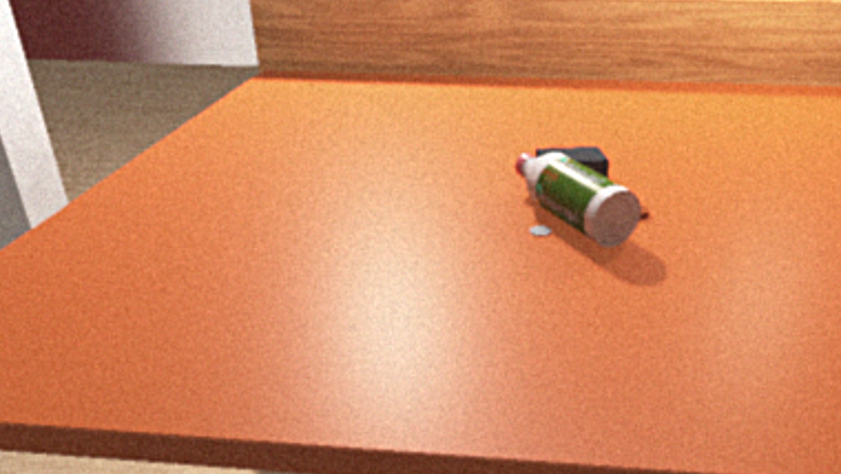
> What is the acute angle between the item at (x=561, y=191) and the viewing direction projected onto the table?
23 degrees
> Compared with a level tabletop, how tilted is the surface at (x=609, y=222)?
90 degrees
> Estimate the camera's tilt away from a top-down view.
65 degrees
